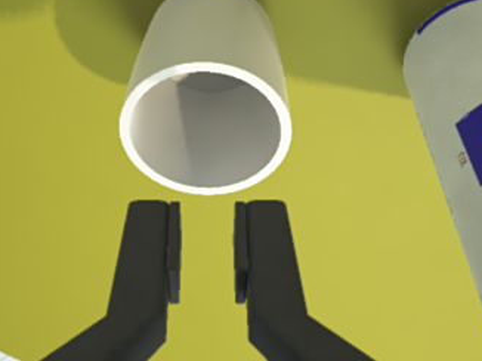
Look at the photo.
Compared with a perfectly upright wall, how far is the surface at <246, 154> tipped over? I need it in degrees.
around 1°
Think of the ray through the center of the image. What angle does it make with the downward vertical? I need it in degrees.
around 44°
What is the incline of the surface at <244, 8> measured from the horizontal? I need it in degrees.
around 84°
